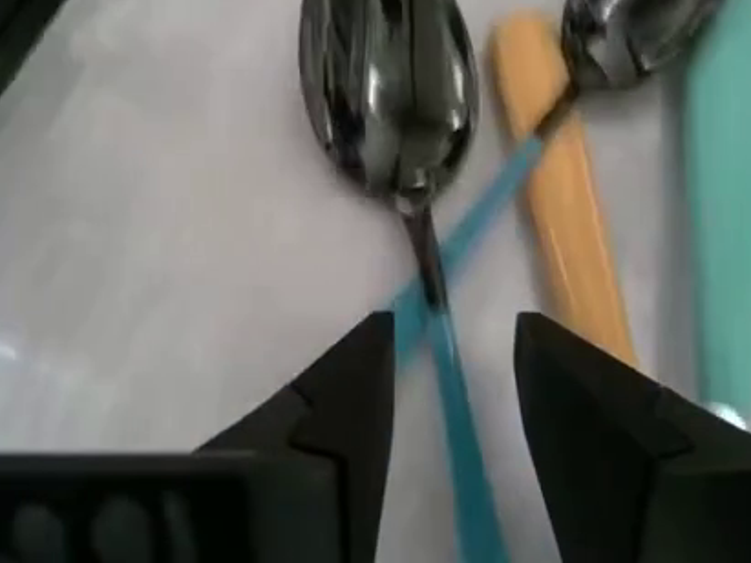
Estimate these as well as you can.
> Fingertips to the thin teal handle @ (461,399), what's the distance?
0.021 m.
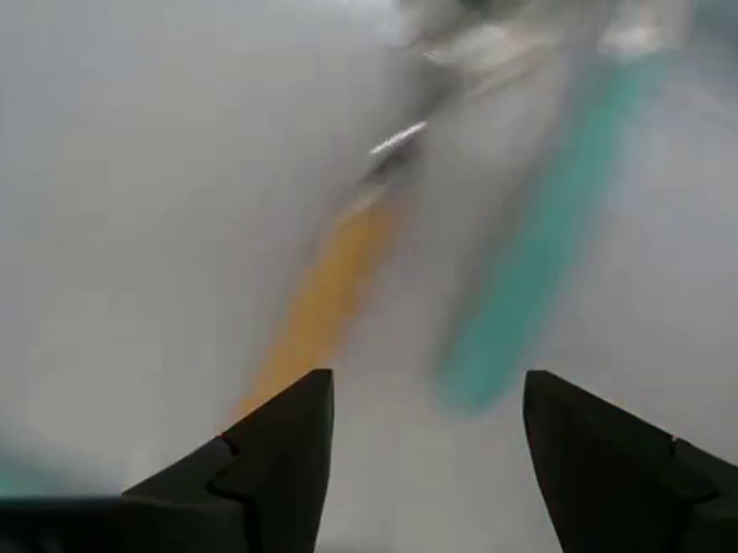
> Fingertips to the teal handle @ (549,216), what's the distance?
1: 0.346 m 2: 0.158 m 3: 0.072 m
3
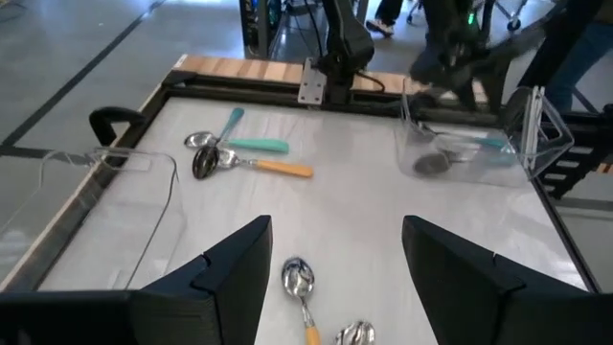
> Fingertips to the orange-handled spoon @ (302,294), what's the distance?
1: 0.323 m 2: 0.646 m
1
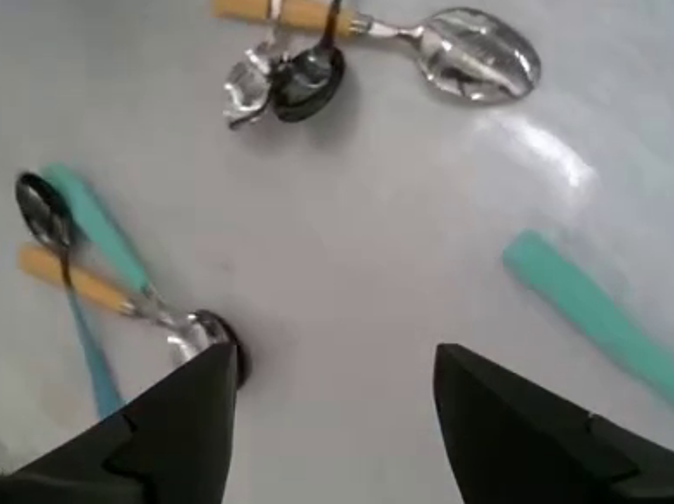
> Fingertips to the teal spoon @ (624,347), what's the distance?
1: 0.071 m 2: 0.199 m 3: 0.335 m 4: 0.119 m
2
